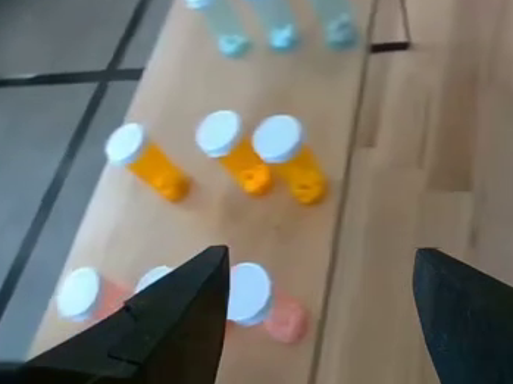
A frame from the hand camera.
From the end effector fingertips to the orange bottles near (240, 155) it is 178 mm.
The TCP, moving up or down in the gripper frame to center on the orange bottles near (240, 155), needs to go 22 mm down.
